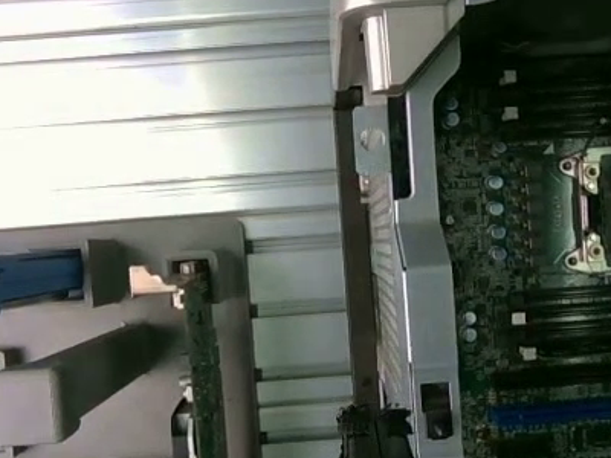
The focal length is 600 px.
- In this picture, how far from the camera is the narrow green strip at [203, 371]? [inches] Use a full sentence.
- Looking through the camera, the narrow green strip at [203, 371] is about 12.1 inches away.
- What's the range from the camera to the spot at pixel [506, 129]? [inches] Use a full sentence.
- From where the picture was taken, the spot at pixel [506, 129] is about 13.6 inches away.
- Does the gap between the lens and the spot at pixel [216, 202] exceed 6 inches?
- Yes
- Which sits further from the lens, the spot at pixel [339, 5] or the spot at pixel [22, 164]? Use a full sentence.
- Between the spot at pixel [22, 164] and the spot at pixel [339, 5], the object deeper in the scene is the spot at pixel [22, 164].
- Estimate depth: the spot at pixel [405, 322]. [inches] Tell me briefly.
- The depth of the spot at pixel [405, 322] is 8.0 inches.
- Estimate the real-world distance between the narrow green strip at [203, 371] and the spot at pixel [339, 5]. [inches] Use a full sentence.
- The real-world distance between the narrow green strip at [203, 371] and the spot at pixel [339, 5] is approximately 7.4 inches.
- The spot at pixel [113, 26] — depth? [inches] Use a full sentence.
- As far as I can tell, the spot at pixel [113, 26] is 14.9 inches from the camera.
